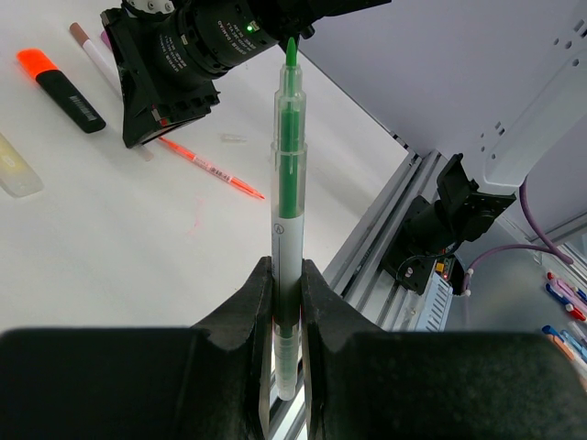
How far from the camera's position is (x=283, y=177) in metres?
0.102

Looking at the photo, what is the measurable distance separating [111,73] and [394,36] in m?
0.534

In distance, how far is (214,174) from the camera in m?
0.412

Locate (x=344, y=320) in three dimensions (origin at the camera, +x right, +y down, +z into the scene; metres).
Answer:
(0.012, 0.023, 0.084)

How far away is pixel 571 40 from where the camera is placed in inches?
11.85

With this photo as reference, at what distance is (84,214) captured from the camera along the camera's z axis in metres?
0.312

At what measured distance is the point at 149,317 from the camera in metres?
0.292

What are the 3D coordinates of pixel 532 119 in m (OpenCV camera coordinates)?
(0.227, -0.099, 0.338)

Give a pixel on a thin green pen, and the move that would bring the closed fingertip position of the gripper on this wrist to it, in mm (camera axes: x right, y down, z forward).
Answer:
(286,183), offset (0, -31, -47)

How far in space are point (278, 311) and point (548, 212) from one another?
78.5cm

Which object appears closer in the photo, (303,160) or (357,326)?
(357,326)

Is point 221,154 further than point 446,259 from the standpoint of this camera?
No

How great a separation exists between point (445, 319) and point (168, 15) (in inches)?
18.48

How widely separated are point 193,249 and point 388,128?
58.1 cm

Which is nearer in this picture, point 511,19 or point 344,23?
point 511,19

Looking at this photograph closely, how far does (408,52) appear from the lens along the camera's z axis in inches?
27.40

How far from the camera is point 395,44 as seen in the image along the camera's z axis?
700 mm

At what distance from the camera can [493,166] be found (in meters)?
0.382
